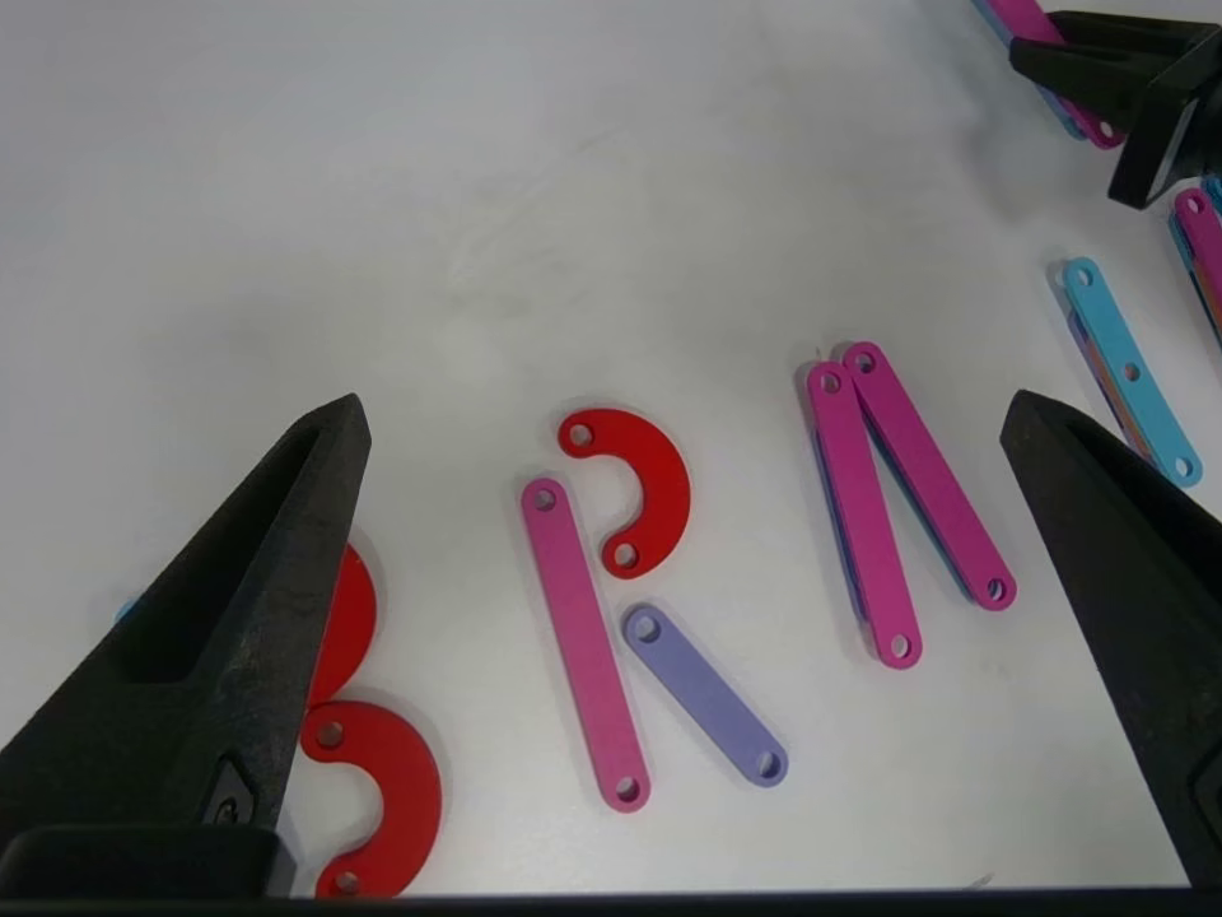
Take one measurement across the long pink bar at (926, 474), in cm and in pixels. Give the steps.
True size: about 12.9 cm
Endpoints: (853, 346), (1003, 608)
Size in pixels = sqrt((1003 - 853)^2 + (608 - 346)^2) = 302 px
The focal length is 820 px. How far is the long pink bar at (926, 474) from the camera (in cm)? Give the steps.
Depth = focal length * true size / size in pixels = 820 * 12.9 / 302 = 35.0 cm
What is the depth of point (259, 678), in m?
0.083
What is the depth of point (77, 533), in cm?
28.4
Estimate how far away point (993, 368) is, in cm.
38.1
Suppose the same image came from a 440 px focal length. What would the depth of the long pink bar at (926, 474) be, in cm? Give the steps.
Depth = focal length * true size / size in pixels = 440 * 12.9 / 302 = 18.8 cm
